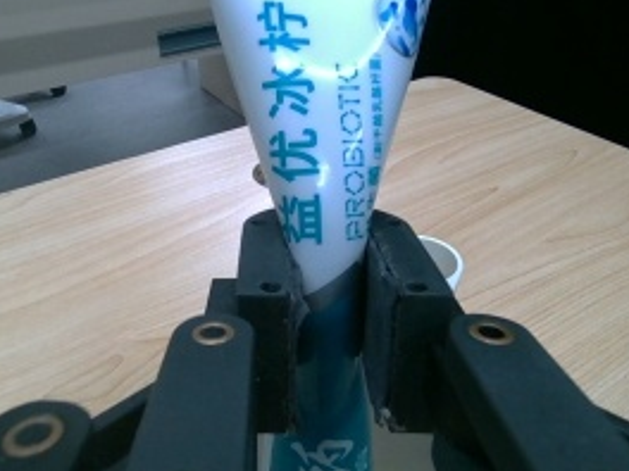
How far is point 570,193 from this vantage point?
369 millimetres

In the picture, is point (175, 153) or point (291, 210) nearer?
point (291, 210)

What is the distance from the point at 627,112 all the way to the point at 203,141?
35.06 inches

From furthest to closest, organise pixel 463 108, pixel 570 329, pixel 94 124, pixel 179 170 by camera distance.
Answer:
pixel 94 124
pixel 463 108
pixel 179 170
pixel 570 329

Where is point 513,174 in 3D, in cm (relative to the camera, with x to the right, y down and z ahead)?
(14.3, -4.4, 38.8)

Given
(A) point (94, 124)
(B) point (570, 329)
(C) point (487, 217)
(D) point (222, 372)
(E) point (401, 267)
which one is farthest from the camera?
(A) point (94, 124)

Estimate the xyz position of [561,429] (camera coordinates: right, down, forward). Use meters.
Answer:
(0.026, 0.021, 0.057)

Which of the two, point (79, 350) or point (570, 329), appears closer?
point (79, 350)

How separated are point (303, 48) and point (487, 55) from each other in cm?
120.8

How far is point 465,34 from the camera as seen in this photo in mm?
1178

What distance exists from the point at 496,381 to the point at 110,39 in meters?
1.402

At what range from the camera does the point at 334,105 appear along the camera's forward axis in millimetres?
78

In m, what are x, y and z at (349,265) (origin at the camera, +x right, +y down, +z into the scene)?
(0.006, 0.005, 0.092)

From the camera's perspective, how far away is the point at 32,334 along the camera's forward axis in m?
0.245

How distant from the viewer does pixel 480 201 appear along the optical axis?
1.174ft

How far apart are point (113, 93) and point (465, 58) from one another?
142.5 cm

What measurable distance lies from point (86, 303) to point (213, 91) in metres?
1.893

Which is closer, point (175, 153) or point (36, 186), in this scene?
point (36, 186)

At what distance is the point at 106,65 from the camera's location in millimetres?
1278

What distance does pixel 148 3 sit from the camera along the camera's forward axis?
126.6cm

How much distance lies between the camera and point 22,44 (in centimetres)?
113.4

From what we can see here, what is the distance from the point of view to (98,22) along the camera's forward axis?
3.988 feet

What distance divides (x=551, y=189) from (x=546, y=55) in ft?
2.684
